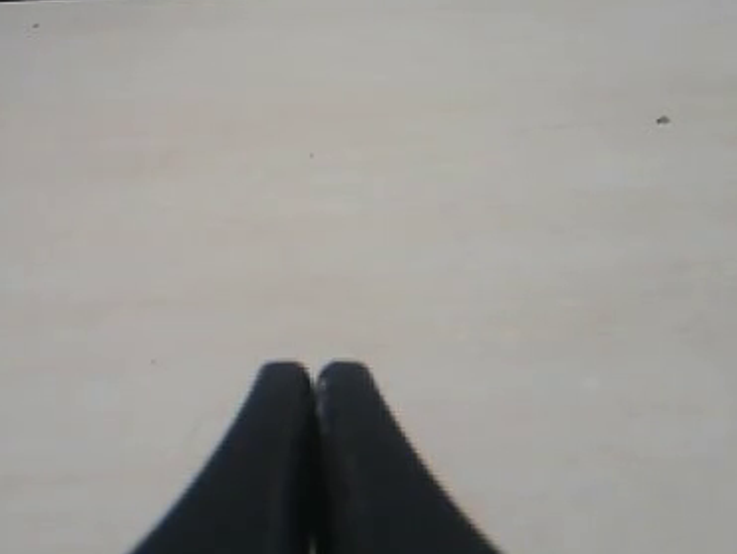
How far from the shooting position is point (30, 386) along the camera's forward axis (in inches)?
14.43

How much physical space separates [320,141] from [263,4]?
0.550 ft

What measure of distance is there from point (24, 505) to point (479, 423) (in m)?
0.16

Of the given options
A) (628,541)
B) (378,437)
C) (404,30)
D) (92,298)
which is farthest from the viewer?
(404,30)

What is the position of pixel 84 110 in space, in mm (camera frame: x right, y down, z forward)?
(-152, -89, 511)

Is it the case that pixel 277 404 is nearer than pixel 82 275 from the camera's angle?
Yes

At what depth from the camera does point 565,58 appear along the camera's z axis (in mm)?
548

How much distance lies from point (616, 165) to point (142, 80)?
0.26 metres

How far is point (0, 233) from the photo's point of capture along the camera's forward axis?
433 millimetres

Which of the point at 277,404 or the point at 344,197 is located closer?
the point at 277,404

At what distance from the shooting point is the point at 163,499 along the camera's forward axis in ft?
1.08

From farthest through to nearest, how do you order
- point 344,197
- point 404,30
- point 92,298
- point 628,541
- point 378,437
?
1. point 404,30
2. point 344,197
3. point 92,298
4. point 628,541
5. point 378,437

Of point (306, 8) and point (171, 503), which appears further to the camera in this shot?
point (306, 8)

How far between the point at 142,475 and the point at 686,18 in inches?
16.67

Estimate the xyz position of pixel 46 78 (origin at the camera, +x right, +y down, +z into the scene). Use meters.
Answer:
(-0.183, -0.112, 0.538)

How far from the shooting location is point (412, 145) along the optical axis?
483 mm

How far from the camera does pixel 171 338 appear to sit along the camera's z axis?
15.16 inches

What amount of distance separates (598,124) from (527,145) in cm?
4.3

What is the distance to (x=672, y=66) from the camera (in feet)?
1.77

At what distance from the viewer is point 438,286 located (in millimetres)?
406

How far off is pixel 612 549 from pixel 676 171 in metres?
0.21

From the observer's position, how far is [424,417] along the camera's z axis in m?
0.36

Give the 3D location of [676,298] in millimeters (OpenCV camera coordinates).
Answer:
(122, 8, 403)
